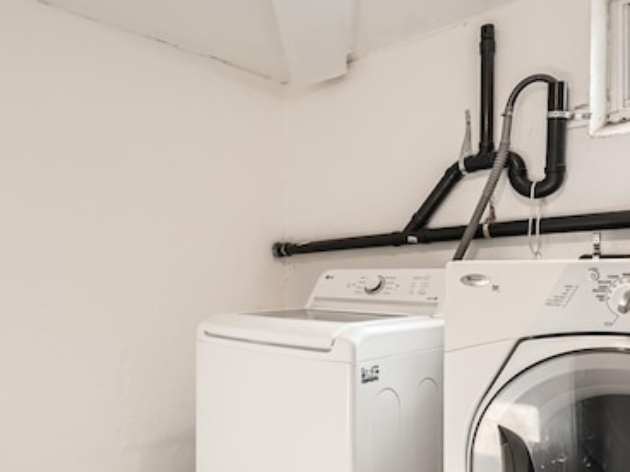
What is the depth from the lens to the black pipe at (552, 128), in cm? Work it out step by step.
Edge pixels: (537, 73), (535, 198)
True span across the line of sight: about 38.6 cm
Span in the image = sqrt((537 - 535)^2 + (198 - 73)^2) = 125 px
Focal length: about 510 px
Depth = focal length * true span / span in the image = 510 * 38.6 / 125 = 157.5 cm
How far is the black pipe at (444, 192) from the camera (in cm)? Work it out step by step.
Edge pixels: (403, 232), (492, 150)
True span across the line of sight: about 42.9 cm
Span in the image = sqrt((492 - 403)^2 + (232 - 150)^2) = 121 px
Depth = focal length * true span / span in the image = 510 * 42.9 / 121 = 180.8 cm
